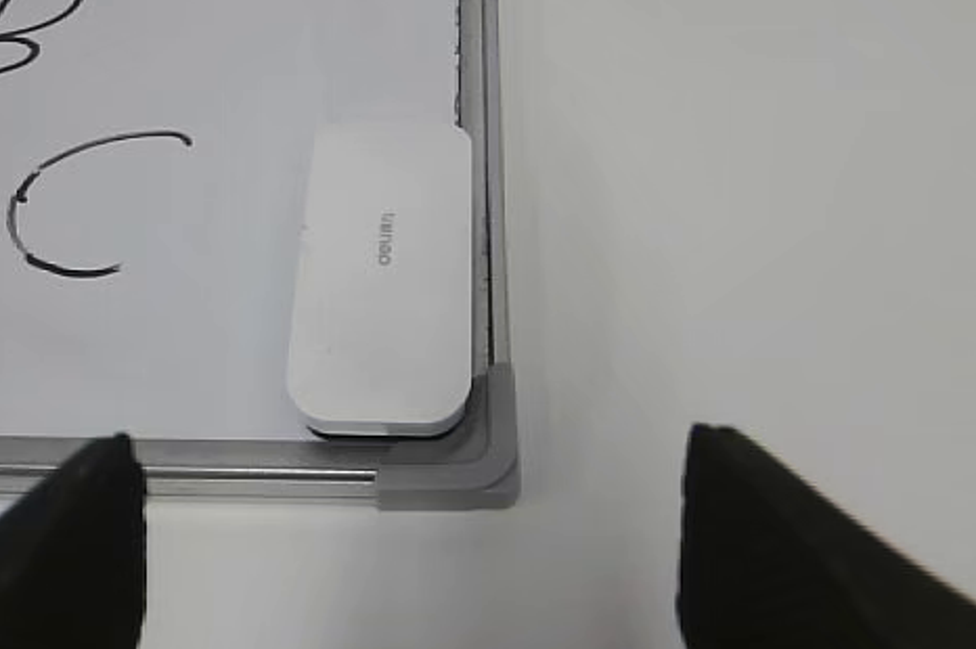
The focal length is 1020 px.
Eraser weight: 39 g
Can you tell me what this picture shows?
Two dark gripper fingers reach in over a pale surface, near the corner of a grey-framed whiteboard that has black marker strokes and a white eraser on it.
Can you tell how far the eraser @ 384,277 is from the camera?
13.9 in.
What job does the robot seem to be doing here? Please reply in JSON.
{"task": "possibly picking up the eraser to wipe the marker strokes off the whiteboard"}
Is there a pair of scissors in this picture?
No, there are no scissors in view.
Sideways, where's the eraser @ 384,277 compared to the fingertips?
Left 0.2 in.
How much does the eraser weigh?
The eraser weighs 39 g.
